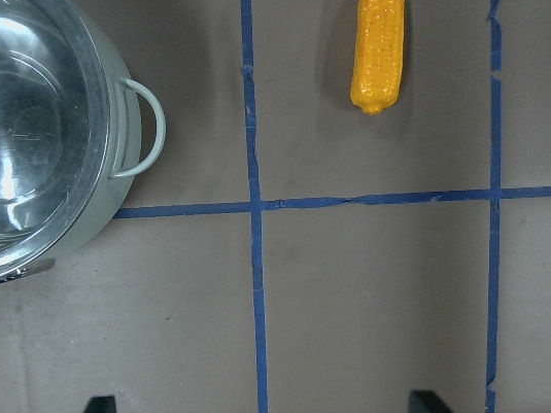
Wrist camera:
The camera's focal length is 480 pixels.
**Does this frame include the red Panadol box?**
No.

**Per the end effector's camera, does it need to go up or down to point at the corn at (x=378, y=46)? Reply in plain English. If it isn't there, say "can't see it".**
Camera frame says up.

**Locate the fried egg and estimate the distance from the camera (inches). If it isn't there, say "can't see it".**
can't see it

